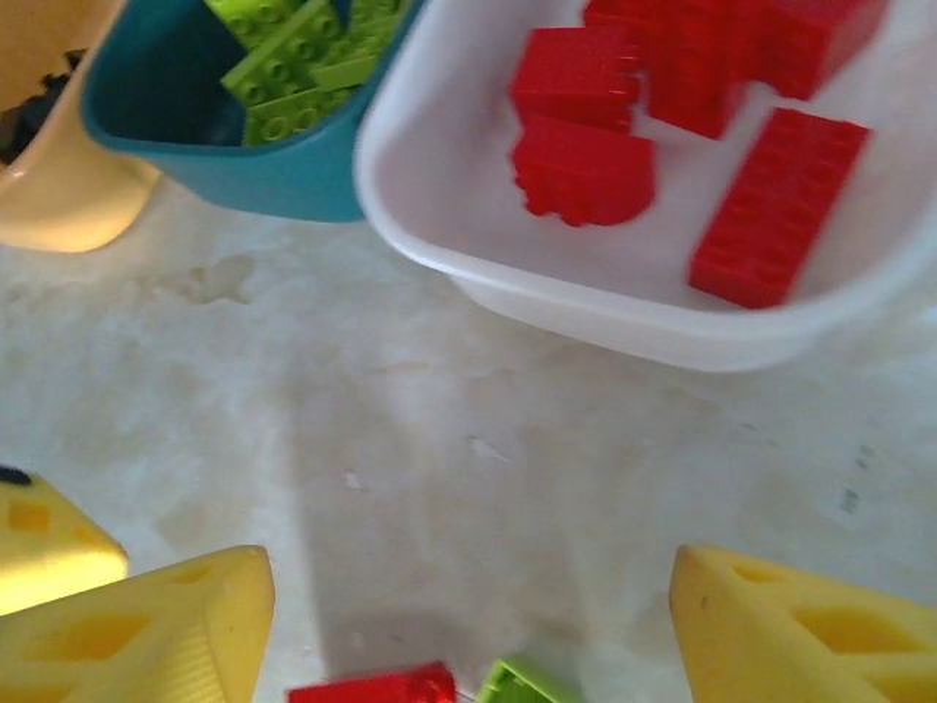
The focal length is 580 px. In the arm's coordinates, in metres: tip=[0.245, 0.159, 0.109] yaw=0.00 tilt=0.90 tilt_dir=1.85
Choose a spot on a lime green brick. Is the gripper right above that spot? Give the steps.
Lime green brick: at (274, 69)
Where the gripper would land: (577, 587)
Offset right in the picture ≈ -0.121 m
Offset up in the picture ≈ 0.235 m
Picture right, in the arm's axes = (cos(yaw), sin(yaw)) = (cos(0.00), sin(0.00)) = (1.000, 0.000)
Picture up, in the arm's axes = (-sin(yaw), cos(yaw)) = (0.000, 1.000)
Move = offset right × picture right + offset up × picture up = -0.121 × (1.000, 0.000) + 0.235 × (0.000, 1.000) = (-0.121, 0.235) m
New position = tip + move = (0.245, 0.159) + (-0.121, 0.235) = (0.124, 0.394) m
Distance to move = √((-0.121)² + 0.235²) = 0.264 m
Lined up (within 0.02 m)? 0.264 ≥ 0.02, so no
